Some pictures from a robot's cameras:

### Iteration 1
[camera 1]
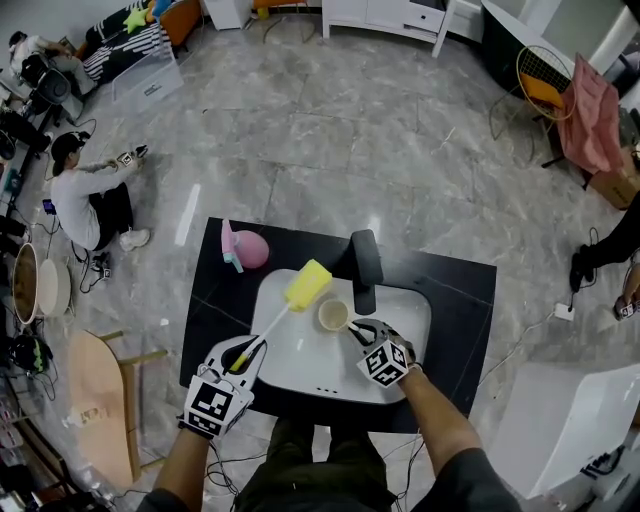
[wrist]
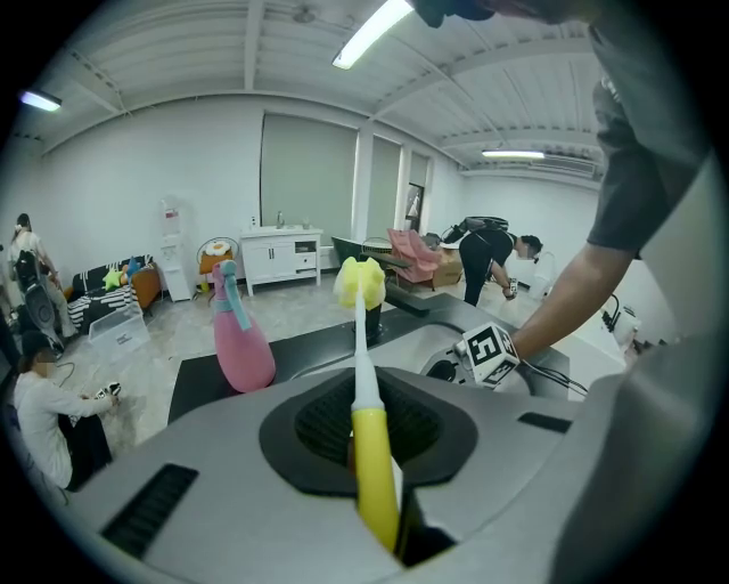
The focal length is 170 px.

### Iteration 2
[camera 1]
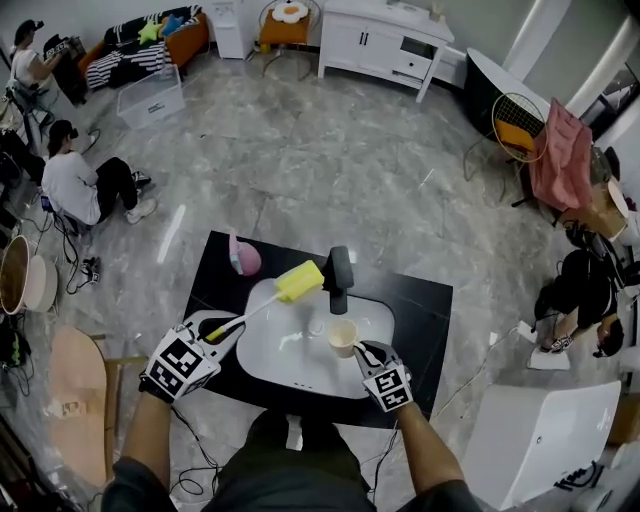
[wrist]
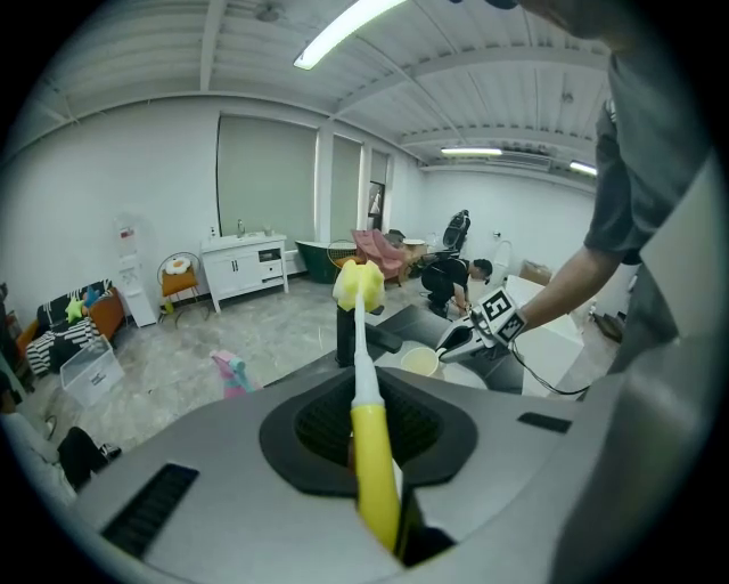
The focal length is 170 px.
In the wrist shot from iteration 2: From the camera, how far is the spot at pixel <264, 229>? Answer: 7.1 ft.
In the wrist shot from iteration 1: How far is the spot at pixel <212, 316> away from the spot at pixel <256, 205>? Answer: Roughly 5.1 ft in a straight line.
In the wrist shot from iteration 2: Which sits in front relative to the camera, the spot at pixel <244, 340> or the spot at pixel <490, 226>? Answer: The spot at pixel <244, 340> sits closer.
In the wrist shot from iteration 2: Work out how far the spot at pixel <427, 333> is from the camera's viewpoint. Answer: Maybe 1.8 ft.
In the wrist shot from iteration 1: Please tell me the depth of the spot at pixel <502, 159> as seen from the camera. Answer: Around 9.3 ft.
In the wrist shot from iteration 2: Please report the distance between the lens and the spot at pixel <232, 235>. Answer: I'd estimate 6.6 ft.
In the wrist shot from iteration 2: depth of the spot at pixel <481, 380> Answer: Maybe 1.2 ft.
